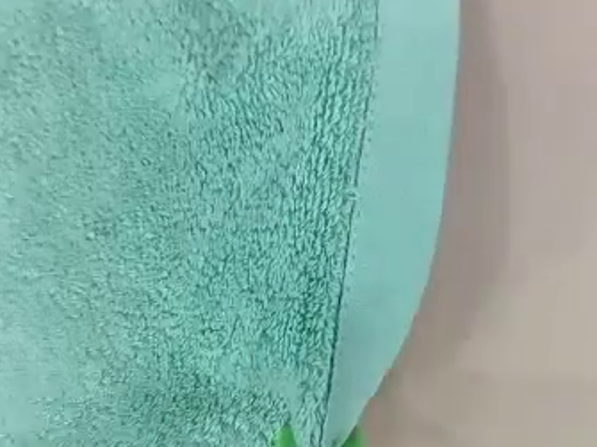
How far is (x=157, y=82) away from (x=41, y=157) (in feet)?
0.119

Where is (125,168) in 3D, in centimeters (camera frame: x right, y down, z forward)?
(-4.4, -1.4, 16.1)

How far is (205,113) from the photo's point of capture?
0.158 m

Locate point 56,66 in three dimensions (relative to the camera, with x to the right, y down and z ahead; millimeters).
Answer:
(-62, -41, 157)

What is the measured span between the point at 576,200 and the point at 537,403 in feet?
0.196

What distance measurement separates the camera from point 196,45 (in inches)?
6.13

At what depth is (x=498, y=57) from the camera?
162 millimetres

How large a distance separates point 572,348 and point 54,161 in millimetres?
151

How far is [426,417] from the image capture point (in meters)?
0.176

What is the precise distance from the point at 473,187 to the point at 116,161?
9.2cm

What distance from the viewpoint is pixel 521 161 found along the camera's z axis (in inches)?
6.50

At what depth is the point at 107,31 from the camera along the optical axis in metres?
0.155

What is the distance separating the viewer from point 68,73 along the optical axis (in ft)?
0.516

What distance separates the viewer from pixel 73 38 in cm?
15.6

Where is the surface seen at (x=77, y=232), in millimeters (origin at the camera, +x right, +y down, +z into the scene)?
(-58, 2, 163)

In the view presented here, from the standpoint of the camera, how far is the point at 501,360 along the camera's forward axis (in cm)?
17.3

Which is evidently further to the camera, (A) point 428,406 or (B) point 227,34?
(A) point 428,406

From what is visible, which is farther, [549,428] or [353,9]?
[549,428]

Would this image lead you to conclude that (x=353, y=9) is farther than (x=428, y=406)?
No

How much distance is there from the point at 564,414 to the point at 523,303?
0.038 m
